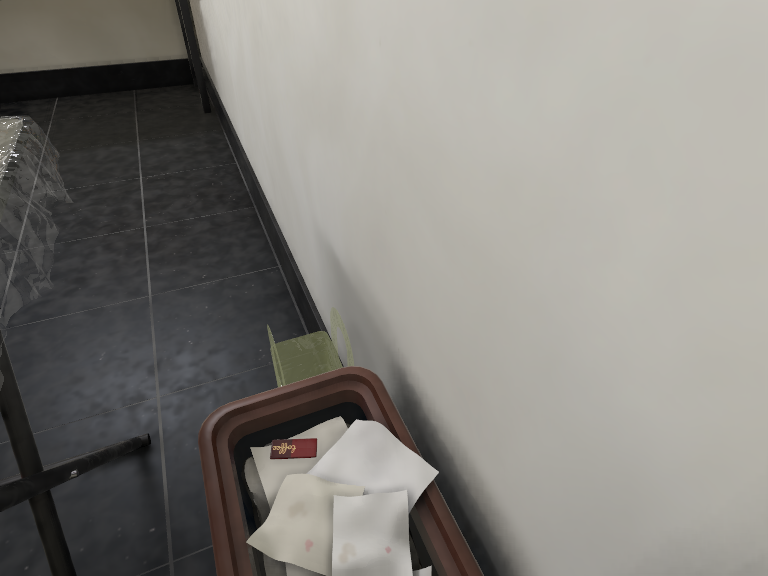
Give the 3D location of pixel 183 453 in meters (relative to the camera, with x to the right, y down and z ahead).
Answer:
(-0.364, 0.301, 0.842)

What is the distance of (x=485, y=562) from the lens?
1.452 ft

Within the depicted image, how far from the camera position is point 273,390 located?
506mm

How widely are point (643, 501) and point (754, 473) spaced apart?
0.068 m

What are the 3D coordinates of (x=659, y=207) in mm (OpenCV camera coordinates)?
(108, -32, 182)

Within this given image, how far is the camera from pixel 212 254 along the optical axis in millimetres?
1287

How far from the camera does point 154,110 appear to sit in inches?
81.11

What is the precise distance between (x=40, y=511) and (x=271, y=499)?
0.867 feet

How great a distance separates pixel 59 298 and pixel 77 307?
66 millimetres

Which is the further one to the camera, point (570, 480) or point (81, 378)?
point (81, 378)

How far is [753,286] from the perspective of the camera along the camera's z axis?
0.515 ft

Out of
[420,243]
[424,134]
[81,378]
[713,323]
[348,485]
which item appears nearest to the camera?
[713,323]

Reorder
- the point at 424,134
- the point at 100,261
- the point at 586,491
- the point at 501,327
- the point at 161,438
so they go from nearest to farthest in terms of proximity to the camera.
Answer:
the point at 586,491 → the point at 501,327 → the point at 424,134 → the point at 161,438 → the point at 100,261

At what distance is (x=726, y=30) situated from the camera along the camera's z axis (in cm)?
14.6

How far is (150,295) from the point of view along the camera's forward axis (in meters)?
1.156

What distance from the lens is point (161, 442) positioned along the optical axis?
0.858 m

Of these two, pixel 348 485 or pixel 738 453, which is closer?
pixel 738 453

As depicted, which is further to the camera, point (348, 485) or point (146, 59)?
point (146, 59)

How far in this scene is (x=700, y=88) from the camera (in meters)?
0.157

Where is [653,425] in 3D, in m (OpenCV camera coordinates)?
(0.123, 0.063, 0.212)

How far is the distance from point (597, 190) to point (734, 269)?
6.6 cm

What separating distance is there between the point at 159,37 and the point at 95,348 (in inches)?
70.14

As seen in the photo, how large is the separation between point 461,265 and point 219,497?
0.300m
